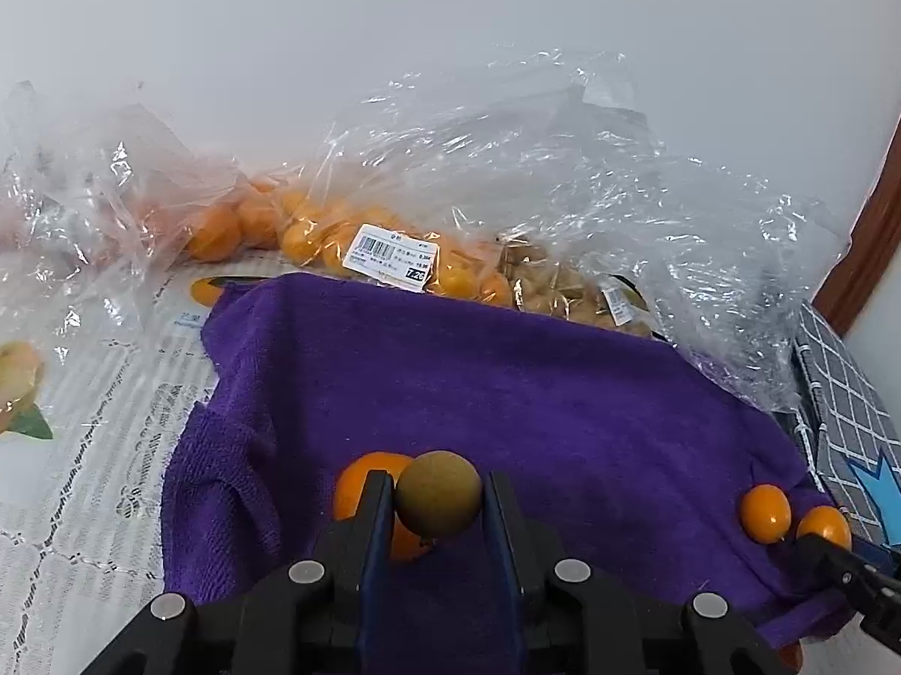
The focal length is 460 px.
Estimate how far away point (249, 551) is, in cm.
12.0
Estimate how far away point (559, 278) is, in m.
0.33
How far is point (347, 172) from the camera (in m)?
0.31
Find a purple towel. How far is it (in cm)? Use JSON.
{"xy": [615, 443], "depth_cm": 24.7}
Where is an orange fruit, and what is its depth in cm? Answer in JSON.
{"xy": [765, 514], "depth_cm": 20.0}
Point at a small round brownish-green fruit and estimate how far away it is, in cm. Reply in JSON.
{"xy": [437, 494], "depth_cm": 11.2}
